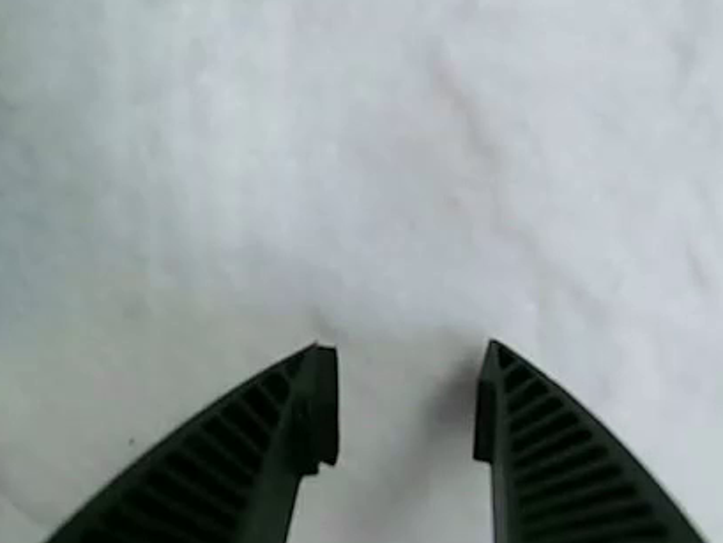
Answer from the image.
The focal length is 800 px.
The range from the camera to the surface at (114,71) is 13.4 cm.
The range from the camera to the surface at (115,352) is 13.8 cm.
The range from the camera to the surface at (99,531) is 9.1 cm.
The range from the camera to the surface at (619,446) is 10.1 cm.
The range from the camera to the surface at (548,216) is 12.4 cm.
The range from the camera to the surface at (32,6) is 13.6 cm.
